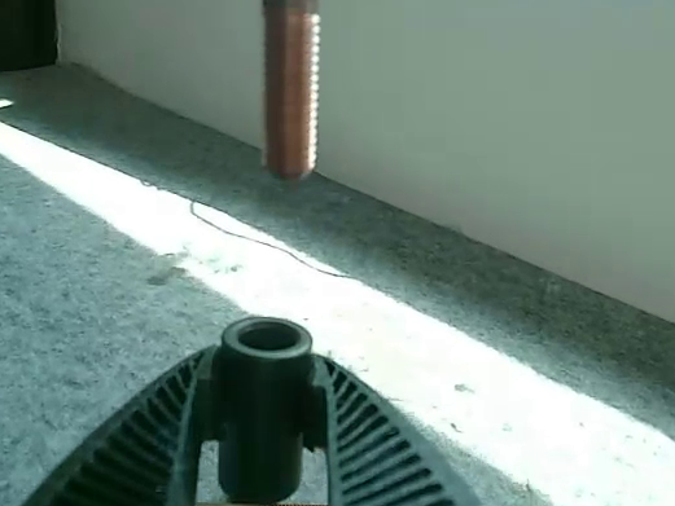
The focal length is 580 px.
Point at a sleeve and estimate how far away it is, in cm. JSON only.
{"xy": [264, 392], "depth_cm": 11.4}
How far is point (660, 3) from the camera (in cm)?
35.2
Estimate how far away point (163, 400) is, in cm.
10.7
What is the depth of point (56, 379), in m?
0.283
